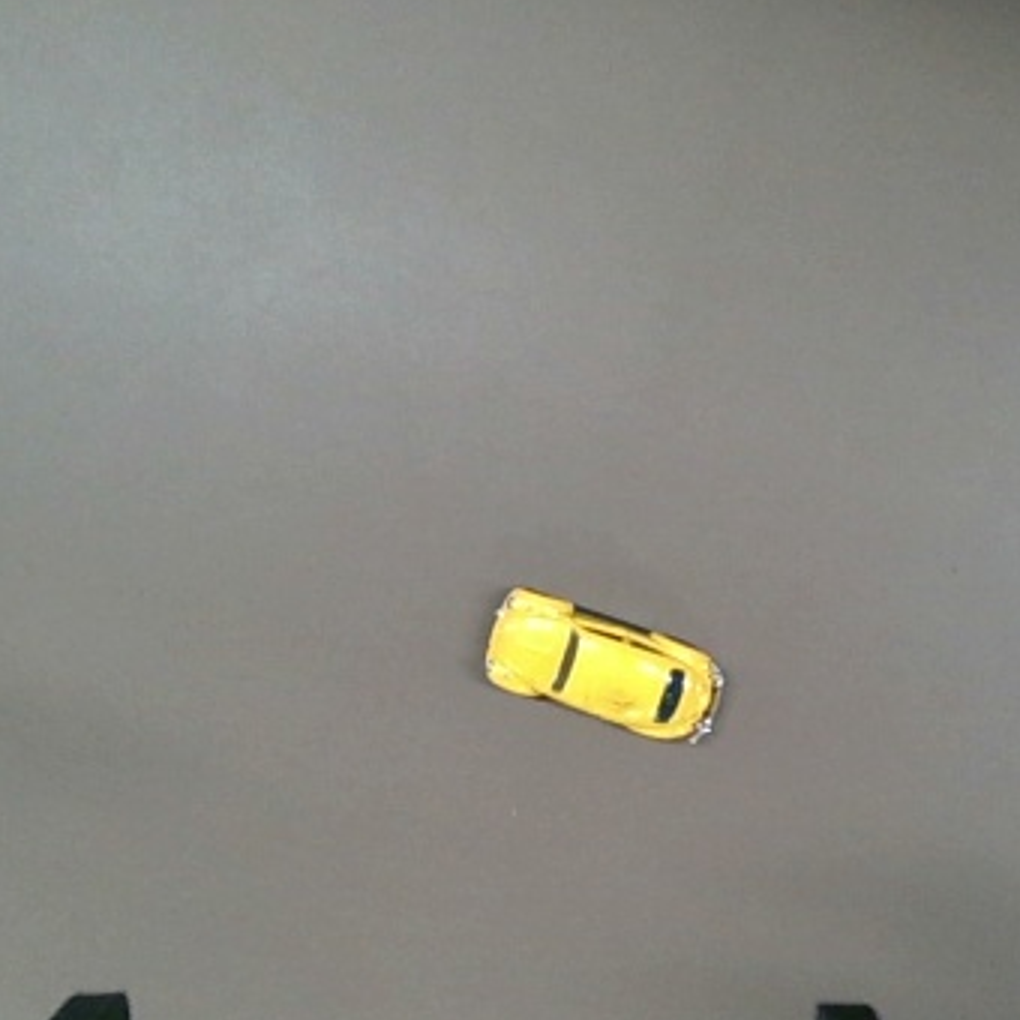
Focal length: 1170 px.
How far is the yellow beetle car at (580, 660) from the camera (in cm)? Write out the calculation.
Real size ≈ 10.8 cm
Endpoints: (493, 631), (715, 705)
Apparent size = sqrt((715 - 493)^2 + (705 - 631)^2) = 234 px
Distance = focal length * real size / apparent size = 1170 * 10.8 / 234 = 54.0 cm
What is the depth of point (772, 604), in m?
0.553
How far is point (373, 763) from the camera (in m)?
0.571
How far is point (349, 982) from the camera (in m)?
0.581
